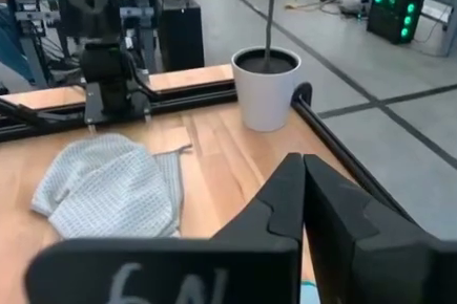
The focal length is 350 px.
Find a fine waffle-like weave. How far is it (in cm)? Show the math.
Pixel: (108, 186)
Edges: (38, 186), (181, 186)
Size in pixels = 181 - 38 = 143 px
Real size ~ 21.5 cm
Depth = focal length * real size / size in pixels = 350 * 21.5 / 143 = 52.6 cm
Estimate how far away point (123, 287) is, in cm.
3.7
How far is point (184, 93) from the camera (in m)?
0.778
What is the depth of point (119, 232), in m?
0.449
